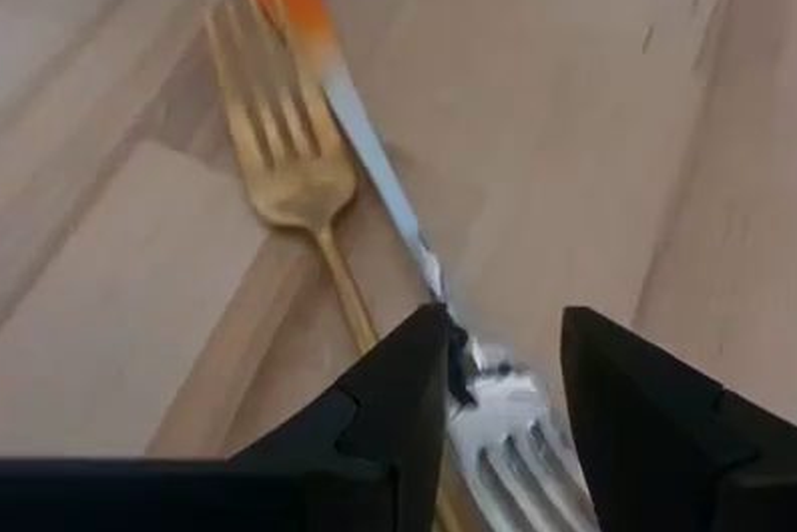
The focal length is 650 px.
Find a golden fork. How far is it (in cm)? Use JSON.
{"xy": [292, 151], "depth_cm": 17.0}
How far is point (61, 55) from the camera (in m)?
0.17
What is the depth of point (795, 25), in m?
0.21
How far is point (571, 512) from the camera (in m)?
0.15
